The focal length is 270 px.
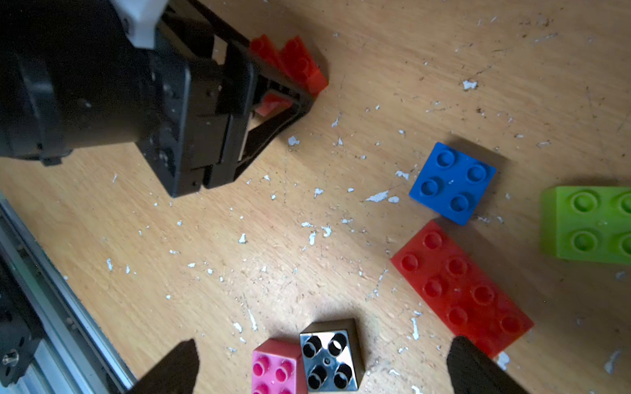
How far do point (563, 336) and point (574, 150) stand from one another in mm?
89

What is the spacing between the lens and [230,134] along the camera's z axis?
0.128 meters

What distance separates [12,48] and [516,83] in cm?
21.7

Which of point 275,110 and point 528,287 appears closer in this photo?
point 528,287

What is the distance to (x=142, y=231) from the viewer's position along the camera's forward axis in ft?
0.809

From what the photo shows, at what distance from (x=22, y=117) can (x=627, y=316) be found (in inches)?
10.16

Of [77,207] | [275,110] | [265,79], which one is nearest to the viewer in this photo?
[265,79]

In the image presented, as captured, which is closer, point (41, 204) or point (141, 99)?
point (141, 99)

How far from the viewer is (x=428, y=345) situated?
158 mm

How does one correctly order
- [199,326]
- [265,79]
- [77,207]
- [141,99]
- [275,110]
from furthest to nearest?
[77,207]
[199,326]
[275,110]
[265,79]
[141,99]

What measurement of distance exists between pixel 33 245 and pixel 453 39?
0.469 meters

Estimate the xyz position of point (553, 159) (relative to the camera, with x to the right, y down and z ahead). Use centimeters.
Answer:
(12.6, -1.9, 14.5)

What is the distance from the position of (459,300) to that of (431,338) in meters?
0.035

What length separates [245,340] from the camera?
200 millimetres

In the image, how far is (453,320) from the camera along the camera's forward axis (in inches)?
5.32

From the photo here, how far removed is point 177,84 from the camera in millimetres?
105

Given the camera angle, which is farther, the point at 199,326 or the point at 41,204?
the point at 41,204

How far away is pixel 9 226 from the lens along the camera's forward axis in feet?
1.107

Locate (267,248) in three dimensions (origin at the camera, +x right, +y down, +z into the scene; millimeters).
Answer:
(-35, 36, 200)

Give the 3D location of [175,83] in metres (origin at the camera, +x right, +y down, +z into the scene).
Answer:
(-0.054, -0.041, 0.105)

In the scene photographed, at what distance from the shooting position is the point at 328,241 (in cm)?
18.4

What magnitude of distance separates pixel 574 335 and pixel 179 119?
0.683ft

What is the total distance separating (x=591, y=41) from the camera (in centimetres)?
14.4
